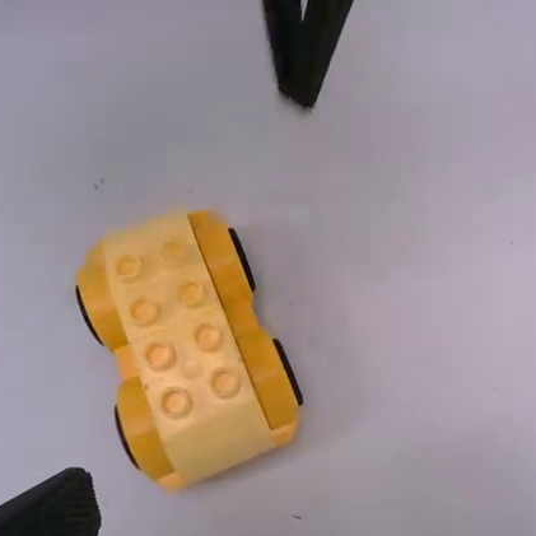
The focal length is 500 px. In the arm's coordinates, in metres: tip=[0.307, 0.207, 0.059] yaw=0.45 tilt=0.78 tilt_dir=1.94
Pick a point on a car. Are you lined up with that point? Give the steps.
Car: pixel (189, 346)
Where the gripper would land if lowered straight down: (314, 487)
Error right in the picture ≈ -0.042 m
Error up in the picture ≈ 0.042 m
Picture right, in the arm's axes = (cos(yaw), sin(yaw)) = (cos(0.45), sin(0.45)) = (0.900, 0.435)
Picture up, in the arm's axes = (-sin(yaw), cos(yaw)) = (-0.435, 0.900)
Move = error right × picture right + error up × picture up = -0.042 × (0.900, 0.435) + 0.042 × (-0.435, 0.900) = (-0.056, 0.020) m
Target = tip + move = (0.307, 0.207) + (-0.056, 0.020) = (0.251, 0.227) m
Length of the move = √((-0.056)² + 0.020²) = 0.059 m
Lined up (within 0.02 m)? 0.059 ≥ 0.02, so no
